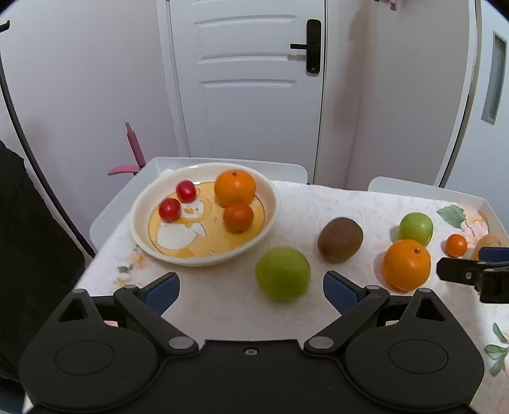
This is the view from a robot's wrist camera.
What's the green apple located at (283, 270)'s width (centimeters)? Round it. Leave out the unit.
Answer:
5
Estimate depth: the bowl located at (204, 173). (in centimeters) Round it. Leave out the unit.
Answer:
38
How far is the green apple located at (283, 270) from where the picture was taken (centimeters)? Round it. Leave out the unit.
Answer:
21
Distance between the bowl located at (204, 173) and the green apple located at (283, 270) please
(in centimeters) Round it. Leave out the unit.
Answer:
23
